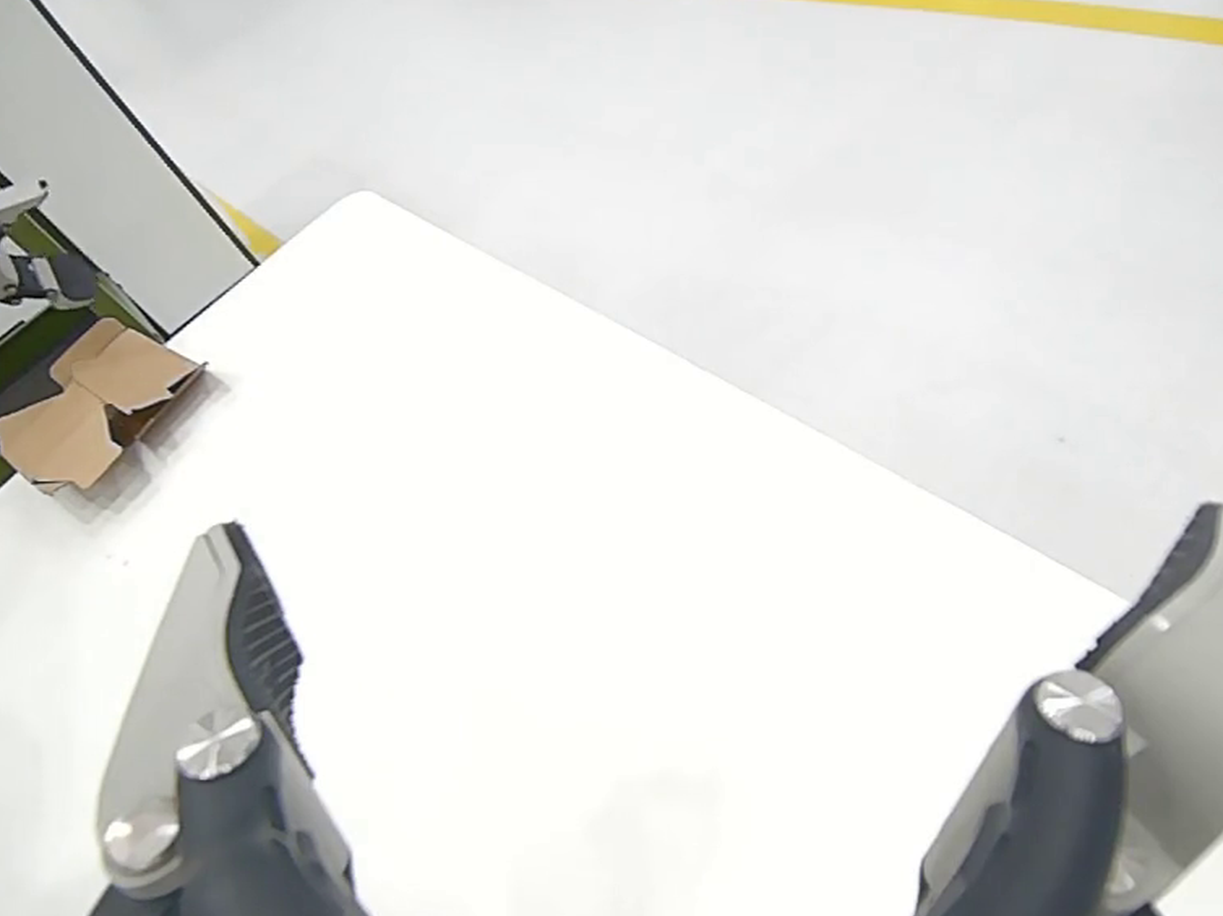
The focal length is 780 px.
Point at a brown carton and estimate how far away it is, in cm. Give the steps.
Pixel: (117, 380)
Edges: (23, 474), (152, 340)
Span in the image = √((152 - 23)² + (474 - 340)²) = 186 px
Actual span ≈ 13.8 cm
Depth = focal length · actual span / span in the image = 780 · 13.8 / 186 = 57.9 cm
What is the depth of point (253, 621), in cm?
10.0
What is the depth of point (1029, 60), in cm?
161.3
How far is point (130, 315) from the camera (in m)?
0.826
